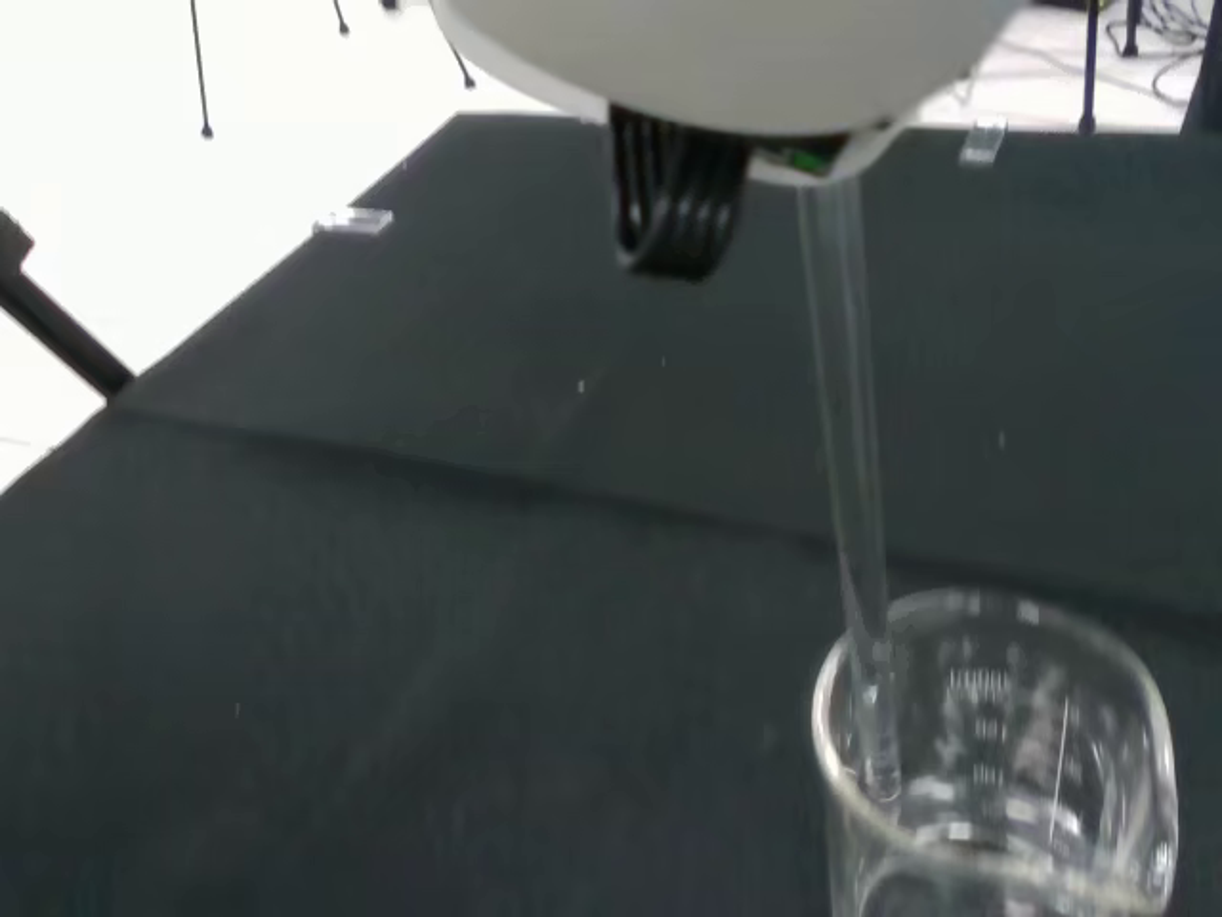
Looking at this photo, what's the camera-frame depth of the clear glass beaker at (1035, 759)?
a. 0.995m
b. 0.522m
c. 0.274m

c

